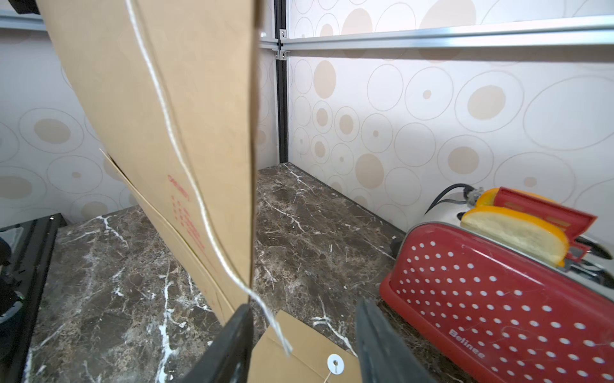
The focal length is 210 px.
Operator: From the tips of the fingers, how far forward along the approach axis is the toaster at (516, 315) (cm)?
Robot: 10.4
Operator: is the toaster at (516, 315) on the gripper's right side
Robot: Yes.
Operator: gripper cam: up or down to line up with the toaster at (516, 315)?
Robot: down
